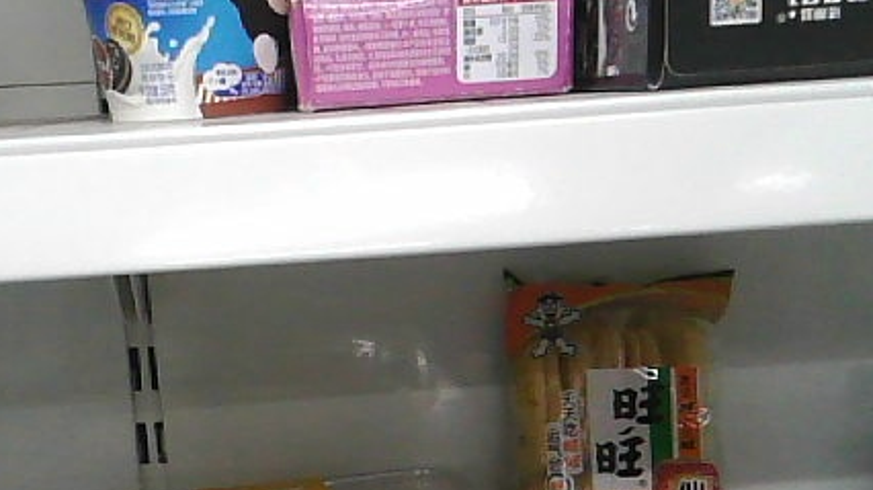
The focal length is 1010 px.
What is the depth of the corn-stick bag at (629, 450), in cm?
55.5
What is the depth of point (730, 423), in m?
0.653
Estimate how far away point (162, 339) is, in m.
0.626
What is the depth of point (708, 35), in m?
0.255
